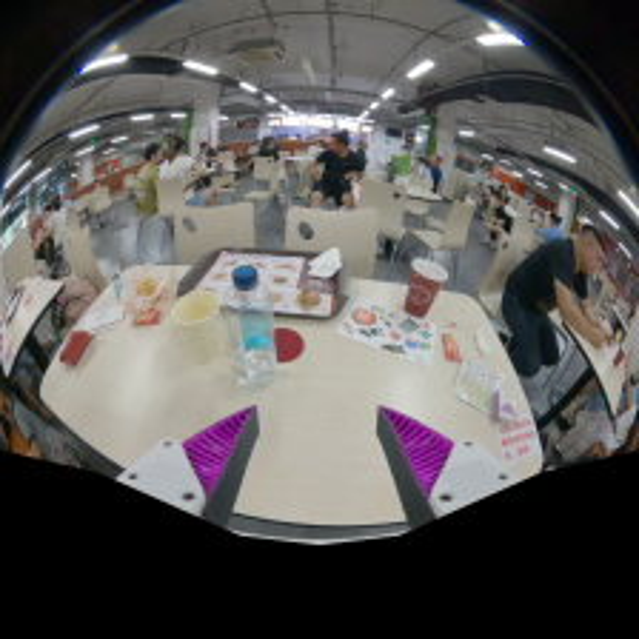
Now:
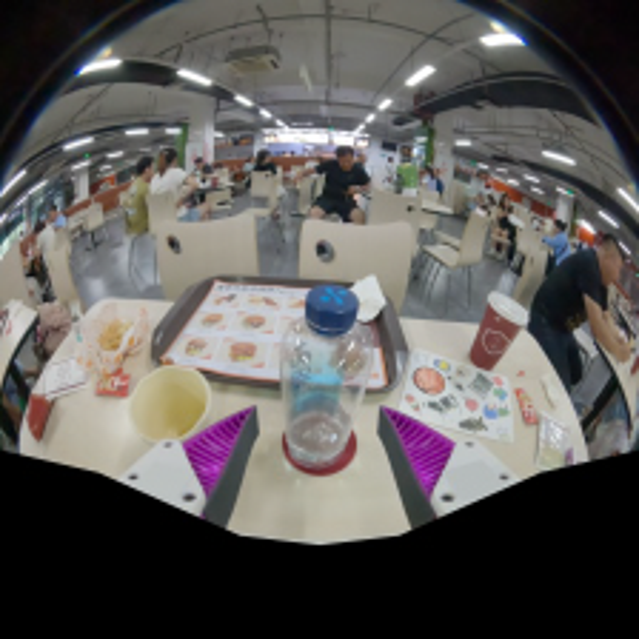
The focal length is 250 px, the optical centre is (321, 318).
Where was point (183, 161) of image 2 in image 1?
[189, 144]
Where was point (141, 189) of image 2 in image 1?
[149, 174]
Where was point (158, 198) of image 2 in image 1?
[167, 183]
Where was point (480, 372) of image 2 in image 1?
[410, 317]
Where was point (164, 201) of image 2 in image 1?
[172, 185]
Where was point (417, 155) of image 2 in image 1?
[421, 142]
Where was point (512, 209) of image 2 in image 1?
[508, 200]
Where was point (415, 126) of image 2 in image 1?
[419, 115]
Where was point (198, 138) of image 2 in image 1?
[203, 121]
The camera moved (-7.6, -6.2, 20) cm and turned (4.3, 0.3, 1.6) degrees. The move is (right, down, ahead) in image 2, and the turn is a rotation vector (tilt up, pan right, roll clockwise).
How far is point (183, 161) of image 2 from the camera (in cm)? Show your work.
Same point in image 1: (189, 144)
Lens distortion: too large to triangulate
Depth by eye ~ 449.6 cm
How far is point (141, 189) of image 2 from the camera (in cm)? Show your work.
Same point in image 1: (149, 174)
Lens distortion: too large to triangulate
Depth by eye ~ 163.0 cm
